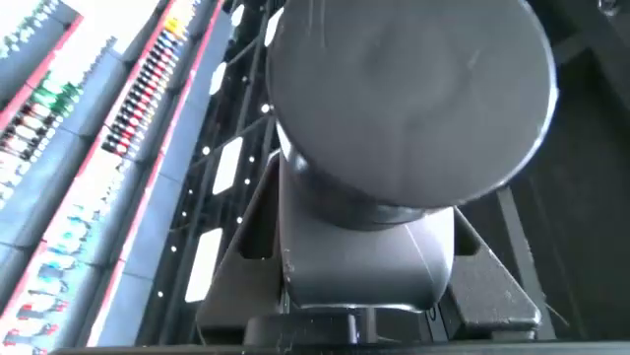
As the crow flies, the surface at 598,185 to the surface at 548,215 is 38 cm.
The distance from the camera to the surface at 598,233 is 213 cm.
In this image, the depth of the surface at 548,215 is roughly 233 cm.
